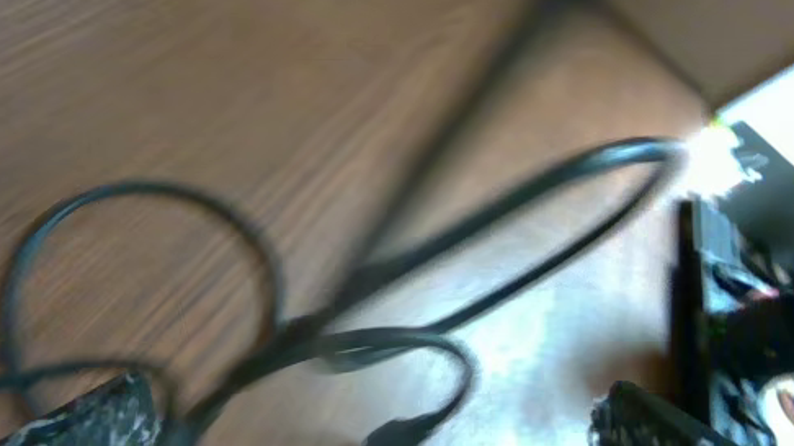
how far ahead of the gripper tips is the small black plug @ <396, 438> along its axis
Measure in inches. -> 5.2 in from the fingertips.
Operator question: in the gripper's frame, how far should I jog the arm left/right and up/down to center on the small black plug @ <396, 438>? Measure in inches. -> Move the gripper 0.2 in to the right and 6.2 in down.
